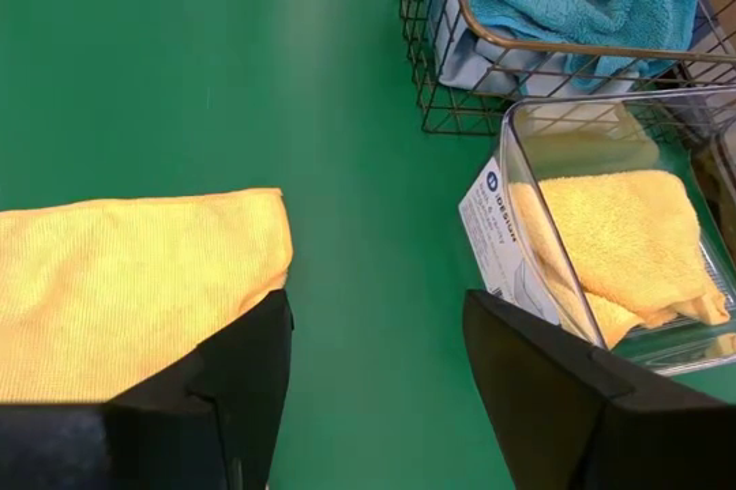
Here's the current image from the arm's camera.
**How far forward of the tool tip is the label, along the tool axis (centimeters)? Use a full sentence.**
Along the gripper's pointing direction, the label lies ahead of the fingertips by 14.7 cm.

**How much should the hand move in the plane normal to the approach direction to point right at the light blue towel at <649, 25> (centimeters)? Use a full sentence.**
The alignment correction needed for the light blue towel at <649, 25> in the gripper's frame is 23.3 cm to the right and 9.7 cm up.

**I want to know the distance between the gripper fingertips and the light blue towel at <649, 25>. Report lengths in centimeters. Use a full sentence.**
The gap between the jaw tips and the light blue towel at <649, 25> is about 37.7 cm.

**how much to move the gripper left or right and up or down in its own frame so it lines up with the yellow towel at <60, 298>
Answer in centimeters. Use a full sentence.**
The alignment correction needed for the yellow towel at <60, 298> in the gripper's own frame is 17.3 cm to the left and 6.5 cm down.

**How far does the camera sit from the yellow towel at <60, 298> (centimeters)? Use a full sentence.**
Measured from the camera, the yellow towel at <60, 298> is 25.9 cm away.

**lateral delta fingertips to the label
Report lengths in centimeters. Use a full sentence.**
The sideways correction needed to align the end effector with the label is 9.8 cm to the right.

